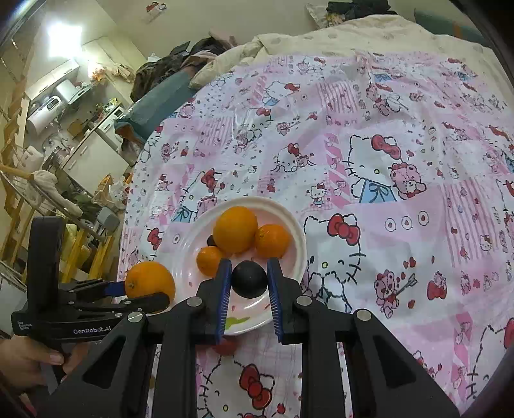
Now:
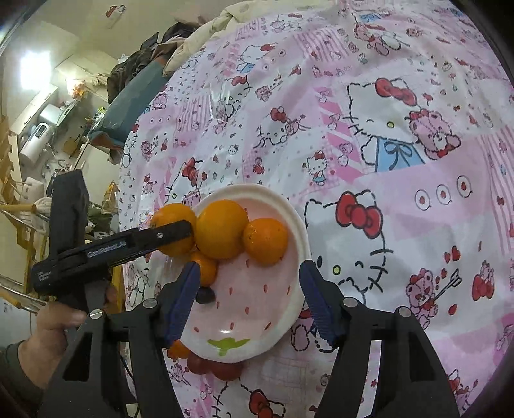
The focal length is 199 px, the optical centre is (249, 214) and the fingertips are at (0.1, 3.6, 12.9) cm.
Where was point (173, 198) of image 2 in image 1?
[190, 199]
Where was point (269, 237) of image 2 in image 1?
[275, 239]
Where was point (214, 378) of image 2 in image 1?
[207, 357]
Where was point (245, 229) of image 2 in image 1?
[257, 231]
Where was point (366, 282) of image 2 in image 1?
[345, 276]
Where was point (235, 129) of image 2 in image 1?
[255, 153]
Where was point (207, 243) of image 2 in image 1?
[222, 239]
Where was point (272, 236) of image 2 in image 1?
[278, 238]
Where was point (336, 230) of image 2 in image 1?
[326, 237]
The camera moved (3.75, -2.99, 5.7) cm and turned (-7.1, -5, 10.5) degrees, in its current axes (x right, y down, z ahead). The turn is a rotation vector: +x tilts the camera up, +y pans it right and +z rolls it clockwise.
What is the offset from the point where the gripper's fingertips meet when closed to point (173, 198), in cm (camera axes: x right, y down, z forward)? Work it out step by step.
Match in image 1: (190, 199)
Lens distortion: small
Without the rotation = (190, 199) rotated by (7.1, 5, -10.5) degrees = (204, 184)
Shift in x = 204 - 173 = 31 px
Pixels from centre = 204 - 249 = -45 px
Depth = (focal length * move right - pixels from centre * move ahead) / shift = (199 * 3.75 - (-45) * 5.7) / 31 = (746.25 - (-256.5)) / 31 = 1002.75 / 31 = 32.3 cm
Right of the camera: about -12.9 cm
Down from the camera: about -2.7 cm
From the fingertips = (right, down, depth) - fingertips = (-12.9, -2.7, 32.3) - (0.1, 3.6, 12.9) = (-13.0, -6.3, 19.4) cm
Between the fingers? no
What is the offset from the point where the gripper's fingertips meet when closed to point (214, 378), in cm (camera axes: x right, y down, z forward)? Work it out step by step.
Match in image 1: (207, 357)
Lens distortion: too large to triangulate
Depth: about 17.2 cm
Right of the camera: about -4.1 cm
Down from the camera: about 19.4 cm
From the fingertips = (right, down, depth) - fingertips = (-4.1, 19.4, 17.2) - (0.1, 3.6, 12.9) = (-4.2, 15.8, 4.3) cm
Between the fingers? no
